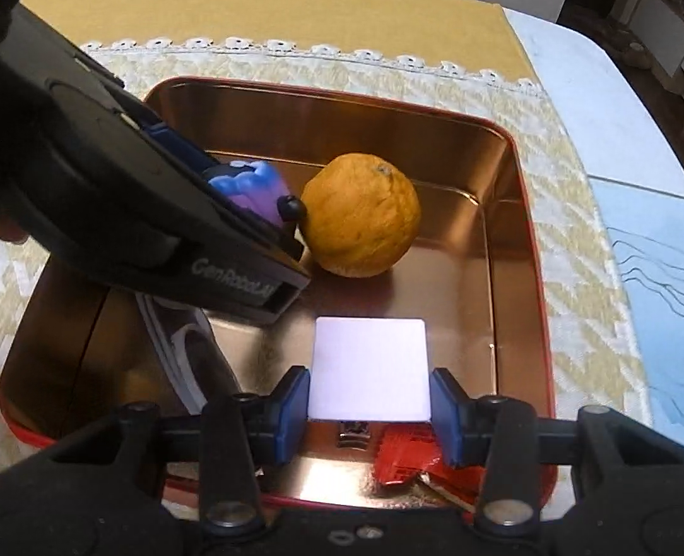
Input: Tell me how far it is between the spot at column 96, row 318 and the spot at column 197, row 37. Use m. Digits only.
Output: 0.268
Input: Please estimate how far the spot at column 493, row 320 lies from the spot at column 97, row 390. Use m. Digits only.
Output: 0.185
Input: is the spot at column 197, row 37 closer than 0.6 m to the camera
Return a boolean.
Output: True
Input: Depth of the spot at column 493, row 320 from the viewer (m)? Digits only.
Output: 0.217
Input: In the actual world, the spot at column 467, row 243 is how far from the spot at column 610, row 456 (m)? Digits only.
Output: 0.187
